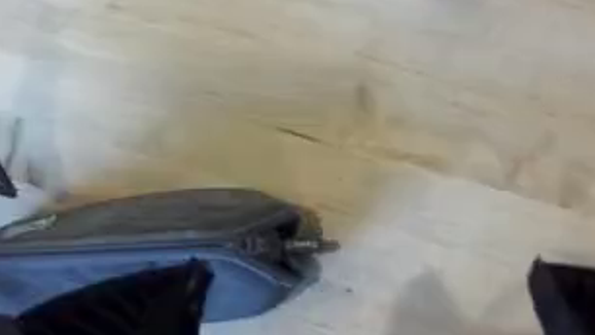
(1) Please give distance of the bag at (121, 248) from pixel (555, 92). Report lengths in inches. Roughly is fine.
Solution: 12 inches
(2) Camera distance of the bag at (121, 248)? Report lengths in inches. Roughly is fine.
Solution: 16 inches
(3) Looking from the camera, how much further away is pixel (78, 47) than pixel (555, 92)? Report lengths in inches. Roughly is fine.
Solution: 3 inches
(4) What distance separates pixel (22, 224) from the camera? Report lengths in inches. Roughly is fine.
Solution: 20 inches
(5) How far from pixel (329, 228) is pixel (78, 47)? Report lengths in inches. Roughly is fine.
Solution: 10 inches
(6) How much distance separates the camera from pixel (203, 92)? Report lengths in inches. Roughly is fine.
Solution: 21 inches
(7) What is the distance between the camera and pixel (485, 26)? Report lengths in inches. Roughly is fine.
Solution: 20 inches
